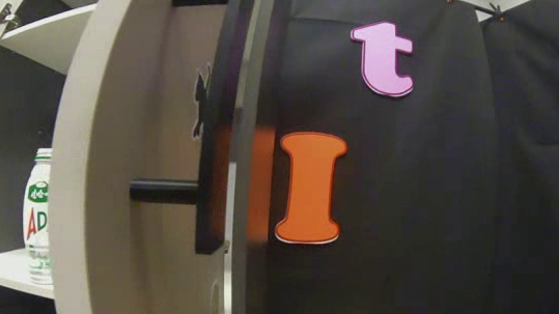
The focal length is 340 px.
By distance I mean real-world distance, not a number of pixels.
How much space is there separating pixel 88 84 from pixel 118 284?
0.081 m

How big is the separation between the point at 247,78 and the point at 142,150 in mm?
241

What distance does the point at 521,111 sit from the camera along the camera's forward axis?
2.654ft

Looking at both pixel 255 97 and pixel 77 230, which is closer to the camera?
pixel 77 230

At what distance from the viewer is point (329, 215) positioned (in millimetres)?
795

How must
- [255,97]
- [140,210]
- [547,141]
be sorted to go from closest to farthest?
1. [140,210]
2. [255,97]
3. [547,141]

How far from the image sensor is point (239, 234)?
1.069ft

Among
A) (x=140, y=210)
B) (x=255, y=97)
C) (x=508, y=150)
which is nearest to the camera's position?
(x=140, y=210)

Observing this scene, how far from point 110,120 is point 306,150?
28.36 inches

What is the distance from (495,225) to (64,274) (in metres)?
1.024

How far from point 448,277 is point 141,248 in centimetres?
90.4

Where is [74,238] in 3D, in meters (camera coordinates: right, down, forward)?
(-0.065, 0.025, 0.086)

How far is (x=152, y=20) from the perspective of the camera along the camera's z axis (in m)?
0.124

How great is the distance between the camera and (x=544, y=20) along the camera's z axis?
733 mm

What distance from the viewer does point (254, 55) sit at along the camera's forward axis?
35.9 centimetres

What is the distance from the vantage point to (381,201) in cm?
82.3

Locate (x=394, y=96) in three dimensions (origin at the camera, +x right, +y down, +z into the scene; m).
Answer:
(0.315, -0.203, 0.886)

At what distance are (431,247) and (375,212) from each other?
198 millimetres

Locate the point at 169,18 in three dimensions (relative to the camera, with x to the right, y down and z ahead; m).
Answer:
(-0.053, -0.078, 0.142)

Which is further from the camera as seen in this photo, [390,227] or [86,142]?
[390,227]

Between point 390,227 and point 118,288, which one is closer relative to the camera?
point 118,288

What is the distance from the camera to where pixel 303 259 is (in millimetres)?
788

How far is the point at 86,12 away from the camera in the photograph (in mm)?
427
